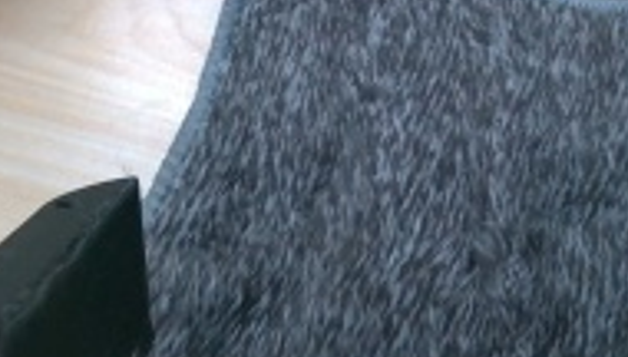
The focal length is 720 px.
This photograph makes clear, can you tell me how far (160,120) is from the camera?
0.213m

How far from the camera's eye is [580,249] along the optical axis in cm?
16.4

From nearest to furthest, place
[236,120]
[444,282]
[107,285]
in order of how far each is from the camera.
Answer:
[107,285], [444,282], [236,120]

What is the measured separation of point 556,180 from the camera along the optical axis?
0.560 feet

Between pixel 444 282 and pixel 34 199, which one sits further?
pixel 34 199

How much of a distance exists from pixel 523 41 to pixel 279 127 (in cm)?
6.8

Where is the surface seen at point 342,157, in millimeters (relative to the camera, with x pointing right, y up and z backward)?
(7, 6, -183)

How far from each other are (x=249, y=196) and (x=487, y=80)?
0.068 meters

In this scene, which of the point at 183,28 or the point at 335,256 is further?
the point at 183,28

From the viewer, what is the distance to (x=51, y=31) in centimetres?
23.1

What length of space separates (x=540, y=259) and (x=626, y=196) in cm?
2.7

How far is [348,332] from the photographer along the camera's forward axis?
0.159m

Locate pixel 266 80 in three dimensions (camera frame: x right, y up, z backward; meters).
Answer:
(-0.013, 0.026, -0.195)

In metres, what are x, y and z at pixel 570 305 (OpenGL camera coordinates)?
(0.058, -0.029, -0.159)

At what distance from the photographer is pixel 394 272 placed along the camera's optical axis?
0.164m

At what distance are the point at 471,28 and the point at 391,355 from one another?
9.0 centimetres

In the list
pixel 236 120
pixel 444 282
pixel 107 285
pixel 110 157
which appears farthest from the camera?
pixel 110 157

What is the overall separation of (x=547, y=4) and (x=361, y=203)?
0.248 ft

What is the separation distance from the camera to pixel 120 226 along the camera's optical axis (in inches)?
3.56

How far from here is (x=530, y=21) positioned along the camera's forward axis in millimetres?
189

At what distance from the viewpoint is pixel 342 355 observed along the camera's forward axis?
0.157 metres

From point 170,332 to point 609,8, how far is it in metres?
0.136

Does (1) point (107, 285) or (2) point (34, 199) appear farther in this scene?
(2) point (34, 199)
